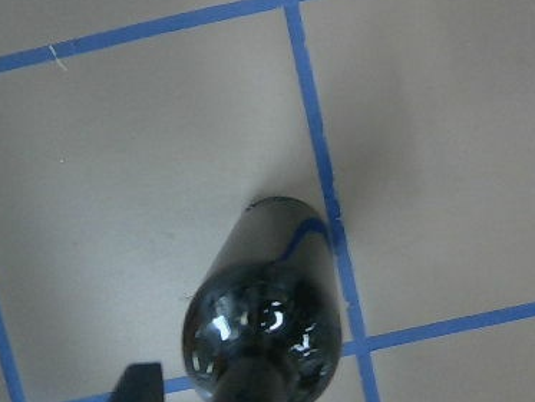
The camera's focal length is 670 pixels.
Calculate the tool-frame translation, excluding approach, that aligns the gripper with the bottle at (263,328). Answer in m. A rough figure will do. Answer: left: 0.03; down: 0.04
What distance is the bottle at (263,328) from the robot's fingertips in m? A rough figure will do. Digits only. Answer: 0.12
